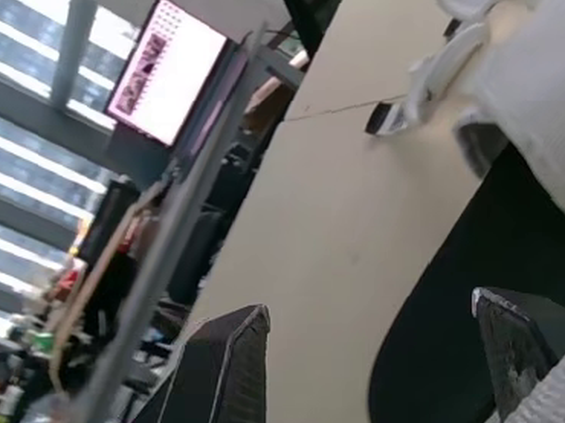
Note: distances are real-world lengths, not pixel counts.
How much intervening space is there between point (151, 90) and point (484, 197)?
1.256 m

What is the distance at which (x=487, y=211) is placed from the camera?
0.233 meters

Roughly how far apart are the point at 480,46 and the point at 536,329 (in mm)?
216

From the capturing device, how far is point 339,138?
474 millimetres

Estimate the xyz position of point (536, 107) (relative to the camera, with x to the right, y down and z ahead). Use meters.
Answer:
(0.076, -0.031, 0.175)

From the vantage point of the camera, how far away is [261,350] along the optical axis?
93mm

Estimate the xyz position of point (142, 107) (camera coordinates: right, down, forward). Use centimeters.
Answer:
(-31.5, -23.3, 142.5)

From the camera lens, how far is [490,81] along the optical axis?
0.195 m

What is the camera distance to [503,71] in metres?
0.192

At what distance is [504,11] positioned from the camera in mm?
273

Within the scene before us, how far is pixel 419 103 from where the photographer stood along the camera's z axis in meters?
0.262

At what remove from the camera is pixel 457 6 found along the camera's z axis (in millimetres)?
299

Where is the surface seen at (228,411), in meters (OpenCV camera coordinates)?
(-0.006, 0.023, 0.069)

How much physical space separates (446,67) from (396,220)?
0.300ft

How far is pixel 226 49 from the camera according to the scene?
4.495 feet

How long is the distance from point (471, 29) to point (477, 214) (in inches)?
3.23
